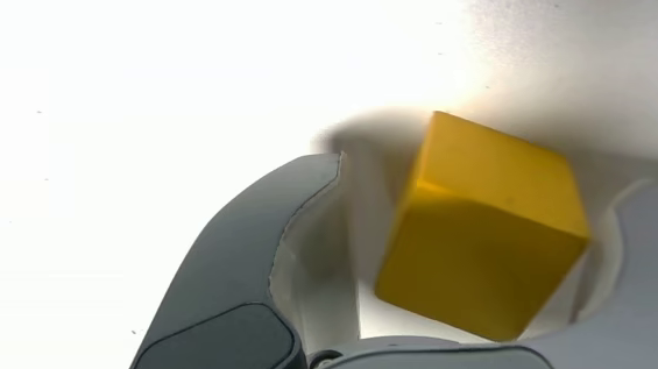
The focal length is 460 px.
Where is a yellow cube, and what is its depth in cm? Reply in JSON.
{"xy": [485, 229], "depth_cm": 10.2}
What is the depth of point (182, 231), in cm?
18.8
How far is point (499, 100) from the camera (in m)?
0.126
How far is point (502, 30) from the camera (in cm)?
11.6
